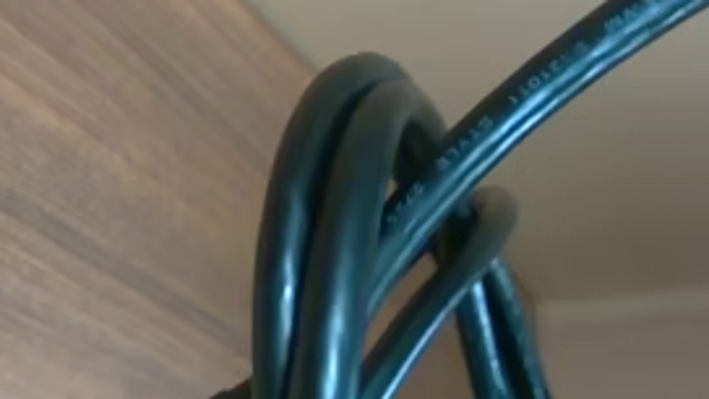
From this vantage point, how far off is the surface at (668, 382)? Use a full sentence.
Relative to the camera, the surface at (668, 382) sits at a depth of 867 millimeters.
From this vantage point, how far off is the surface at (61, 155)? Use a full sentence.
Relative to the camera, the surface at (61, 155) sits at a depth of 419 millimeters.
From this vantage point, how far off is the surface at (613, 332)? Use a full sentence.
Relative to the camera, the surface at (613, 332) sits at a depth of 920 millimeters.
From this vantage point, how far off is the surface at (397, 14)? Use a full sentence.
Relative to the camera, the surface at (397, 14) sits at a depth of 594 millimeters.
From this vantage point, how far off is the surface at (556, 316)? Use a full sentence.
Relative to the camera, the surface at (556, 316) sits at a depth of 959 millimeters.
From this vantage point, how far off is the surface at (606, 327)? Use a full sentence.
Relative to the camera, the surface at (606, 327) sits at a depth of 926 millimeters.
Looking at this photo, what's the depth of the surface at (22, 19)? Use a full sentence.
The camera is separated from the surface at (22, 19) by 415 millimeters.
